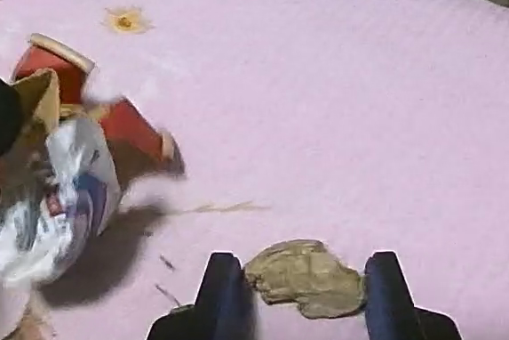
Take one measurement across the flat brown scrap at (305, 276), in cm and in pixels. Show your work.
Real span ≈ 1.8 cm
Edge pixels: (305, 239), (305, 317)
Span in pixels = 317 − 239 = 78 px
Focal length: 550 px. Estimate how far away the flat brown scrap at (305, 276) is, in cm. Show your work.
Depth = focal length × real span ÷ span in pixels = 550 × 1.8 ÷ 78 = 12.7 cm
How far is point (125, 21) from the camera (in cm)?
17.4
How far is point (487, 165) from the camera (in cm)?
13.3
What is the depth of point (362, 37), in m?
0.17
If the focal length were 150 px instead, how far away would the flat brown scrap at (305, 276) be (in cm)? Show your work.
Depth = focal length × real span ÷ span in pixels = 150 × 1.8 ÷ 78 = 3.5 cm
